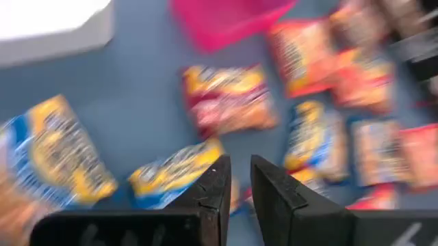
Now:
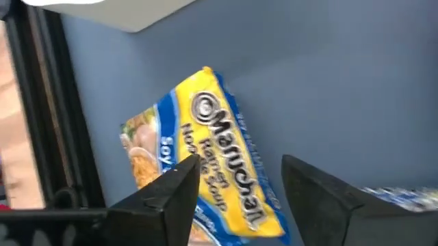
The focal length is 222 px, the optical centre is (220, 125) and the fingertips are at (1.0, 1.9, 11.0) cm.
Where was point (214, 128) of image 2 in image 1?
[65, 132]
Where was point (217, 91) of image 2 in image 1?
[66, 110]
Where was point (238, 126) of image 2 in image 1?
[83, 130]
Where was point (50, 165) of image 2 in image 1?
out of view
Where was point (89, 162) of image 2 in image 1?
out of view
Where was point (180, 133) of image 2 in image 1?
[36, 134]
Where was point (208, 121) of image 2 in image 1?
[60, 128]
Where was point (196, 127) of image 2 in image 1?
[51, 132]
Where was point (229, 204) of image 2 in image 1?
[78, 181]
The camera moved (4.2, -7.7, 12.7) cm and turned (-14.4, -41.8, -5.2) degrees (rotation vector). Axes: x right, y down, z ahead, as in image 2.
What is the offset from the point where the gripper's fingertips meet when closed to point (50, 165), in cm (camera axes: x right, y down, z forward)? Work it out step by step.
Match in image 1: out of view, so can't triangulate
Depth: about 23.7 cm
Right of the camera: about -18.4 cm
Down from the camera: about 4.3 cm
From the fingertips = (right, down, depth) - fingertips = (-18.4, 4.3, 23.7) - (1.0, 1.9, 11.0) = (-19.4, 2.4, 12.7) cm
Between the fingers? no
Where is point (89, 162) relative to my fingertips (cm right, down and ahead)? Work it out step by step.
Match in image 1: out of view, so can't triangulate
Depth: about 23.4 cm
Right of the camera = (x - centre x) * depth / focal length = (89 - 220) * 23.4 / 222 = -13.8 cm
Down from the camera = (y - centre y) * depth / focal length = (162 - 125) * 23.4 / 222 = 3.9 cm
From the fingertips = (right, down, depth) - fingertips = (-13.8, 3.9, 23.4) - (1.0, 1.9, 11.0) = (-14.8, 2.0, 12.4) cm
Between the fingers? no
